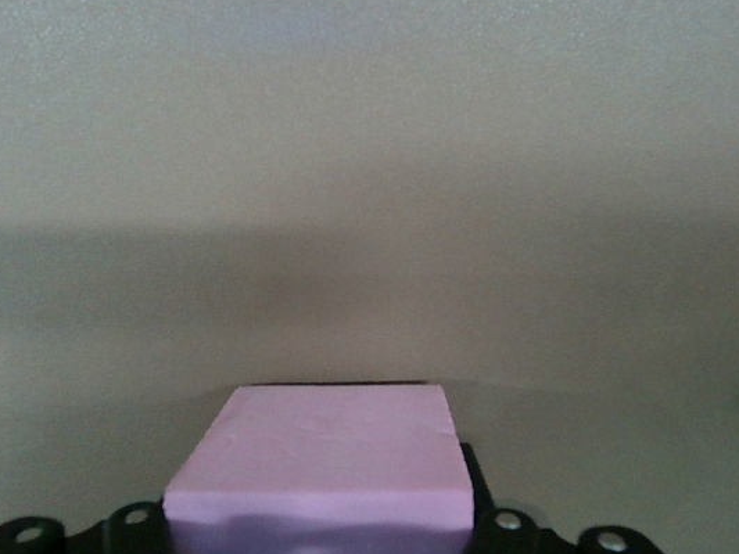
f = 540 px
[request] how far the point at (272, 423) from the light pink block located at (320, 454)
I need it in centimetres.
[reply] 2.2 cm
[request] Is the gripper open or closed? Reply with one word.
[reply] Open
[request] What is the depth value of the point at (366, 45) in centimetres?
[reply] 14.1 cm
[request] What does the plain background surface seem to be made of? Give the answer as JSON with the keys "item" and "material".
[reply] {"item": "background surface", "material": "unclear, perhaps painted or coated metal or plastic"}
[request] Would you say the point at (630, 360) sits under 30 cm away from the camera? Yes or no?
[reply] yes
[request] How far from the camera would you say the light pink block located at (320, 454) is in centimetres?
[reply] 12.4 cm
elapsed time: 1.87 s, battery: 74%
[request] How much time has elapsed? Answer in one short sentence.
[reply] The elapsed time is 1.87 s.
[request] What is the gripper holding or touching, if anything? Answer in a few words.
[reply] A light pink block
